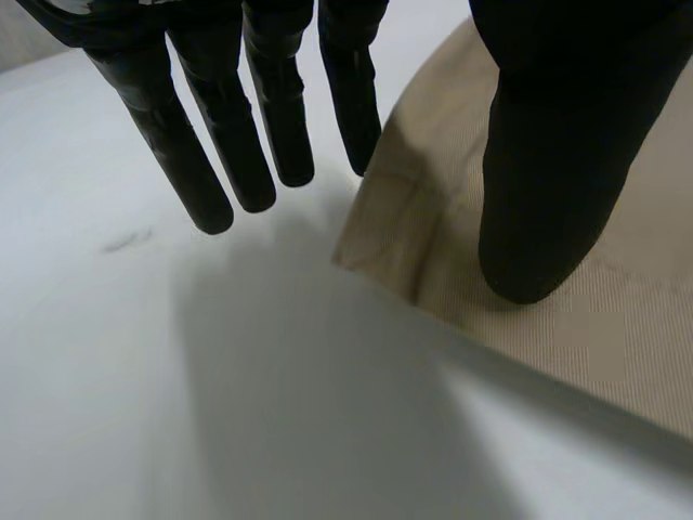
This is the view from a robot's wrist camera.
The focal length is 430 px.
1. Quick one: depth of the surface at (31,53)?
613 mm
